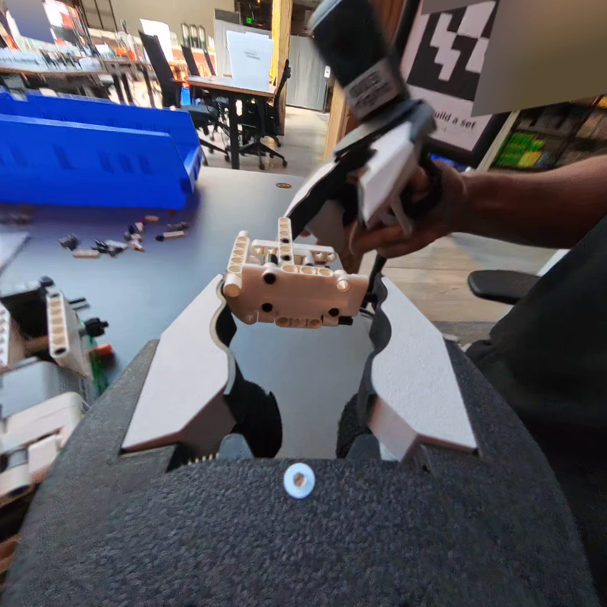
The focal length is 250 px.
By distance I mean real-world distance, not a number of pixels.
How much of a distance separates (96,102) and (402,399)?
2.126 feet

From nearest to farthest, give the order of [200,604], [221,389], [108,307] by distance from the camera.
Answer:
1. [200,604]
2. [221,389]
3. [108,307]

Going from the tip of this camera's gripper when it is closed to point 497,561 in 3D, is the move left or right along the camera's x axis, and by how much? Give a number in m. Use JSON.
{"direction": "right", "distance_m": 0.031}

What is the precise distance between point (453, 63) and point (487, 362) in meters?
0.508

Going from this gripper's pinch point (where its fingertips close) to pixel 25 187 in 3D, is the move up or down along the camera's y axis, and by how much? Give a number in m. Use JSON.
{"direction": "up", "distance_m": 0.141}

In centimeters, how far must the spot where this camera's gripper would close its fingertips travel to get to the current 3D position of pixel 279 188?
43.4

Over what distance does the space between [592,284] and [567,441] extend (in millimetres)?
114

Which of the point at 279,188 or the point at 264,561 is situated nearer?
the point at 264,561

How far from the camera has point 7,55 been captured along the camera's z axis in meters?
2.182

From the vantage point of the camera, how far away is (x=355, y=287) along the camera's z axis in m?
0.114

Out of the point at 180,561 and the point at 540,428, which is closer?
the point at 180,561

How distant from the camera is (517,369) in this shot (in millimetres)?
236

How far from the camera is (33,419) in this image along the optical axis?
106mm

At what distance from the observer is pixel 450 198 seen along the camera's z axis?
0.787 ft

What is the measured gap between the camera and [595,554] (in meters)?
0.152

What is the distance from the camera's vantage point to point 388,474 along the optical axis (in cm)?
5.1

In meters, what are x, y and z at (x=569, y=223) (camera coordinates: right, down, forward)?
(0.285, -0.086, 0.273)

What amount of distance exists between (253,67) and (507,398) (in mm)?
4212

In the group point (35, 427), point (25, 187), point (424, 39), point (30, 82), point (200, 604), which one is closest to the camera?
point (200, 604)

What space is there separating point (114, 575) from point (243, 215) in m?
0.420

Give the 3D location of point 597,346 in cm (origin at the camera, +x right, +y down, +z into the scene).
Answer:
(19.6, 2.9, 17.0)

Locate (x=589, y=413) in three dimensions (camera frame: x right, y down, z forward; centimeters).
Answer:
(18.6, 7.2, 16.5)

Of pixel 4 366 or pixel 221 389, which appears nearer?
pixel 221 389

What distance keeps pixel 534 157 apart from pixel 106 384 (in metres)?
6.213

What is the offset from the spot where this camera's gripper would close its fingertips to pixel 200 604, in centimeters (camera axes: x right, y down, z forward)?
(-1.5, 5.8, -11.6)

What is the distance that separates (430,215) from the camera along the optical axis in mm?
237

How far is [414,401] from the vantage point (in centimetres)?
6.9
